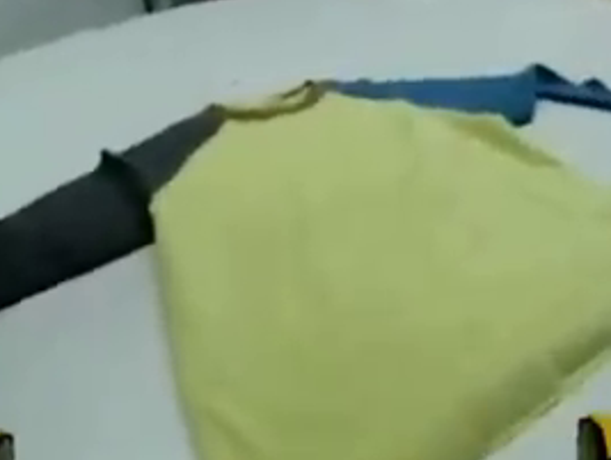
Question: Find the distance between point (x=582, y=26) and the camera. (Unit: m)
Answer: Maybe 0.796 m.

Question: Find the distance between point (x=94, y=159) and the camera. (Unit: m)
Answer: Maybe 0.453 m.

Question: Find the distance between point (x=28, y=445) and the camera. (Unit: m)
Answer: Maybe 0.211 m.

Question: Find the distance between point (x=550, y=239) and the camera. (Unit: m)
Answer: Maybe 0.309 m.

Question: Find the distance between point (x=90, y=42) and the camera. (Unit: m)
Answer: Maybe 0.879 m.

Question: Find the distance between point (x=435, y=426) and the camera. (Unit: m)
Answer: Maybe 0.211 m.

